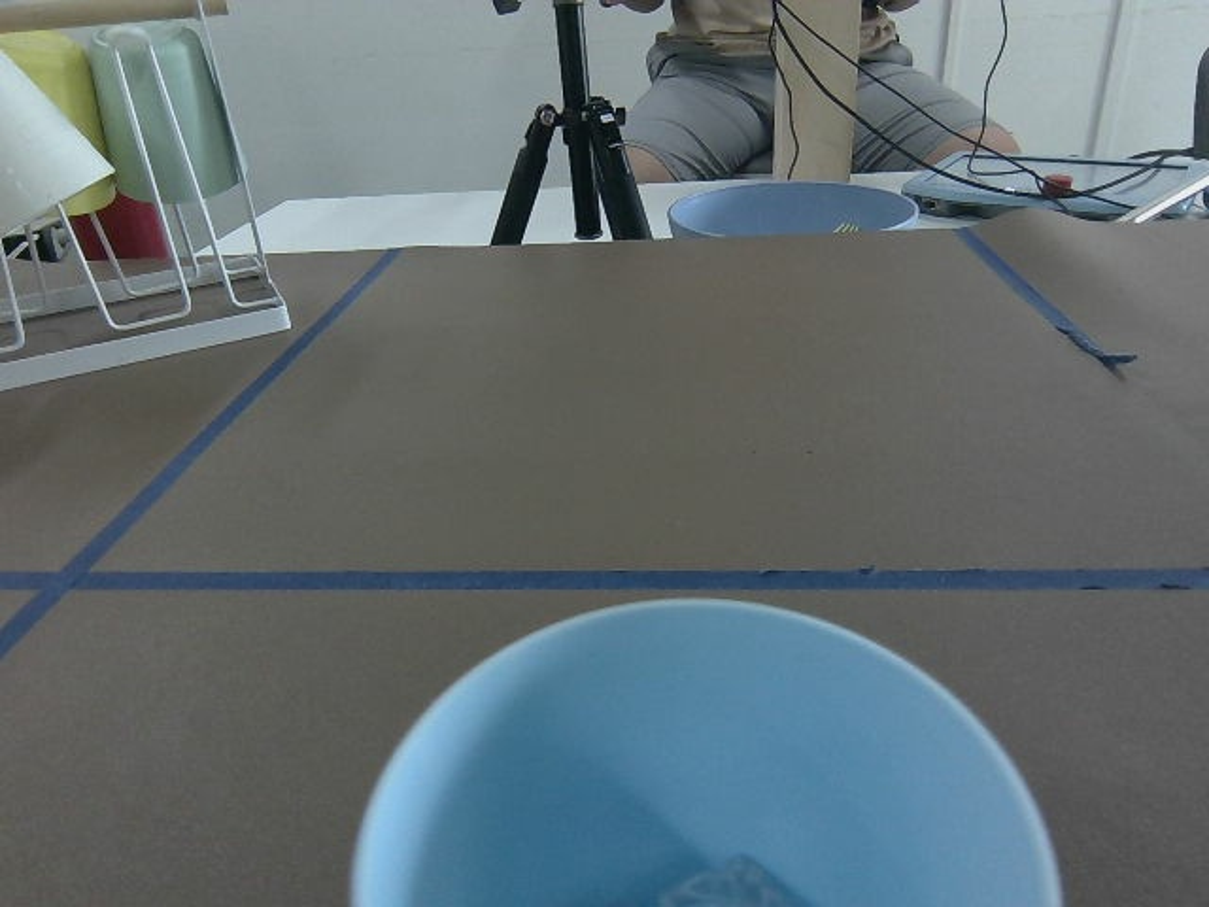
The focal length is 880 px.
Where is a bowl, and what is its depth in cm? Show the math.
Location: (752, 208)
Opposite edges: (669, 212), (914, 203)
Apparent size = √((914 − 669)² + (212 − 203)²) = 245 px
True size ≈ 19.7 cm
Distance from the camera = focal length × true size ÷ apparent size = 880 × 19.7 ÷ 245 = 70.8 cm
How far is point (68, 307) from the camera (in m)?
0.556
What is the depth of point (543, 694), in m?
0.176
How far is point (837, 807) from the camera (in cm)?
17.4
